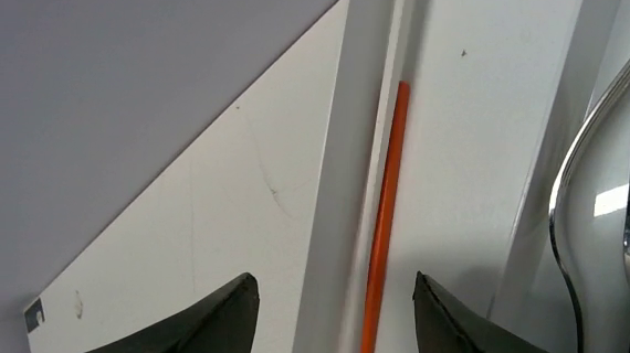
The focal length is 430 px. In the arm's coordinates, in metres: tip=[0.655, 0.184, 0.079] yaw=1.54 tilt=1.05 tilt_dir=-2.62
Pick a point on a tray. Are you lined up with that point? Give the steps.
Tray: at (510, 59)
Where the gripper would land, going straight down: (418, 271)
Error right in the image ≈ 0.039 m
Error up in the image ≈ 0.080 m
Image right, in the arm's axes = (cos(yaw), sin(yaw)) = (cos(1.54), sin(1.54)) = (0.031, 1.000)
Image up, in the arm's axes = (-sin(yaw), cos(yaw)) = (-1.000, 0.031)
Move = error right × image right + error up × image up = 0.039 × (0.031, 1.000) + 0.080 × (-1.000, 0.031) = (-0.079, 0.041) m
Goal = tip + move = (0.655, 0.184) + (-0.079, 0.041) = (0.576, 0.225) m
Length of the move = √((-0.079)² + 0.041²) = 0.089 m
Lined up (within 0.02 m)? 0.089 ≥ 0.02, so no
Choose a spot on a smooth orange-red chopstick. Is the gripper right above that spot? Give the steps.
Smooth orange-red chopstick: at (384, 220)
Where the gripper would land, going straight down: (418, 271)
Error right in the image ≈ -0.016 m
Error up in the image ≈ 0.022 m
Image right, in the arm's axes = (cos(yaw), sin(yaw)) = (cos(1.54), sin(1.54)) = (0.031, 1.000)
Image up, in the arm's axes = (-sin(yaw), cos(yaw)) = (-1.000, 0.031)
Move = error right × image right + error up × image up = -0.016 × (0.031, 1.000) + 0.022 × (-1.000, 0.031) = (-0.022, -0.015) m
Goal = tip + move = (0.655, 0.184) + (-0.022, -0.015) = (0.633, 0.169) m
Length of the move = √((-0.022)² + (-0.015)²) = 0.027 m
Lined up (within 0.02 m)? 0.027 ≥ 0.02, so no
